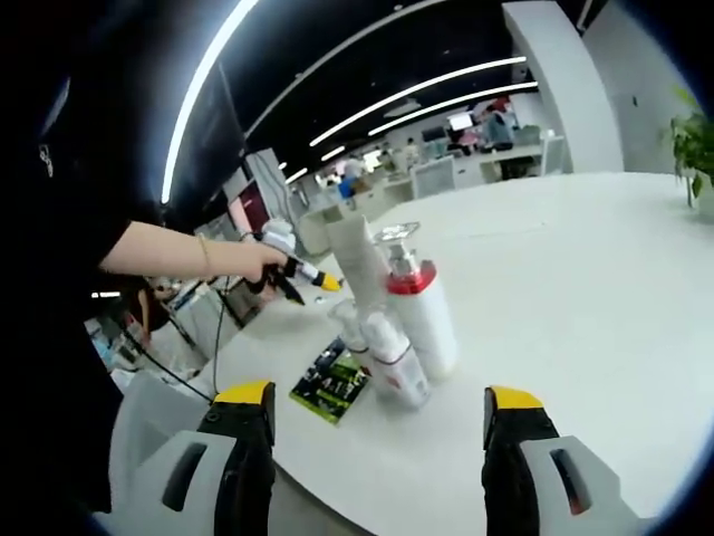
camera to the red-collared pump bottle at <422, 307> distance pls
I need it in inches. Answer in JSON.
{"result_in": 7.4}
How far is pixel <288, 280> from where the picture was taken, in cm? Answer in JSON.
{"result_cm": 43.3}
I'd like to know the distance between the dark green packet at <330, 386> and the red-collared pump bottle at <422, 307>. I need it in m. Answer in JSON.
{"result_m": 0.179}
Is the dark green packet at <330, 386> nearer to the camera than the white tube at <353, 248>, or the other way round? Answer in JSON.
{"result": "white tube"}
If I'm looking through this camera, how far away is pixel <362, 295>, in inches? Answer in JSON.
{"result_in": 9.1}
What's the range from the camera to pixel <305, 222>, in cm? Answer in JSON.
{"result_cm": 367.6}
